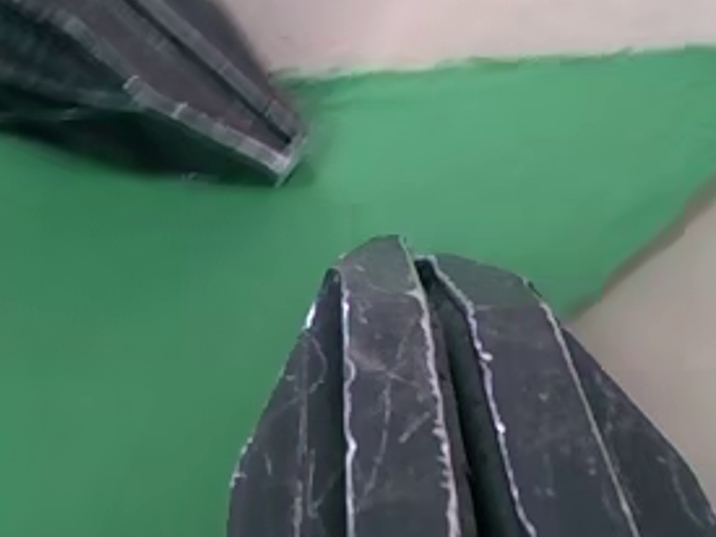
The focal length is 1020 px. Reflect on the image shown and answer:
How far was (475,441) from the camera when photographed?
0.223 ft

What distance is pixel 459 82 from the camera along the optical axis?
0.413 ft

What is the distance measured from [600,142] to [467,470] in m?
0.059

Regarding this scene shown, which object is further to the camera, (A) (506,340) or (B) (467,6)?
(B) (467,6)

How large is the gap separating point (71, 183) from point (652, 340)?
7.2 cm

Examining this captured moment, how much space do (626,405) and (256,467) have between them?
0.084 ft

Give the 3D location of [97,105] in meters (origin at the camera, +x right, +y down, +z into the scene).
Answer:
(-0.029, -0.018, 0.111)

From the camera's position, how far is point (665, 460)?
0.069m

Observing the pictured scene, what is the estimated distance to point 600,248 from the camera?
0.108 m

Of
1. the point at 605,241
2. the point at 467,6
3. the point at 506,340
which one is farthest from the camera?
the point at 467,6

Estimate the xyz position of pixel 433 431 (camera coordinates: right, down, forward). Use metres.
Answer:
(0.005, 0.010, 0.067)

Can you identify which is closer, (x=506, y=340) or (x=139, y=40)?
(x=506, y=340)

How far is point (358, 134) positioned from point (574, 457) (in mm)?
65

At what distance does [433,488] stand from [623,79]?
73 millimetres

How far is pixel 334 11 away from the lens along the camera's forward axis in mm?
144

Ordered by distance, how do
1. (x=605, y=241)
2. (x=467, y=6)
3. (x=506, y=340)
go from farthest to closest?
(x=467, y=6) → (x=605, y=241) → (x=506, y=340)

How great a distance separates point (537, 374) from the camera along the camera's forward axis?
7.2 cm

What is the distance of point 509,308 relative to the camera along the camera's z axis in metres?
0.078

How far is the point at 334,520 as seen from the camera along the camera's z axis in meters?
0.063

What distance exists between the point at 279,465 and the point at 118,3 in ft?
0.213

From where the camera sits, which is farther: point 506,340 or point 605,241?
point 605,241

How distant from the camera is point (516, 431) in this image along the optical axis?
67mm

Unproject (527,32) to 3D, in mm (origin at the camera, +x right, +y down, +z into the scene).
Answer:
(23, -31, 134)
